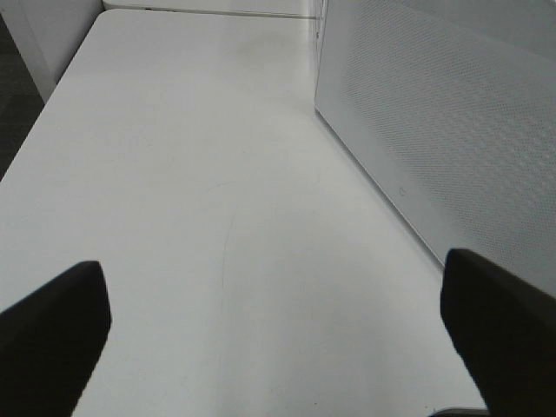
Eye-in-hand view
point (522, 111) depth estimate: 27.8 centimetres
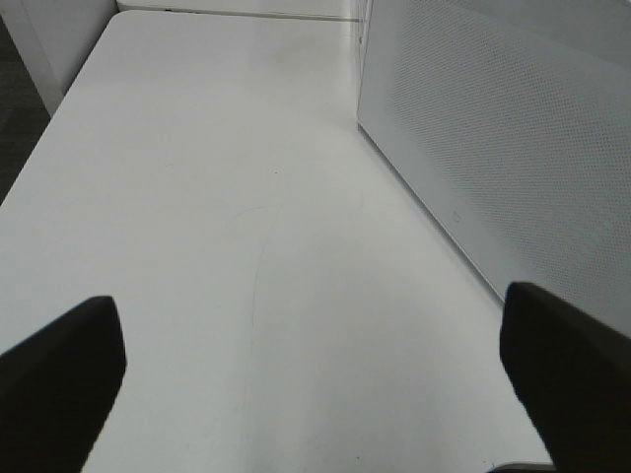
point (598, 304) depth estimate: 31.1 centimetres
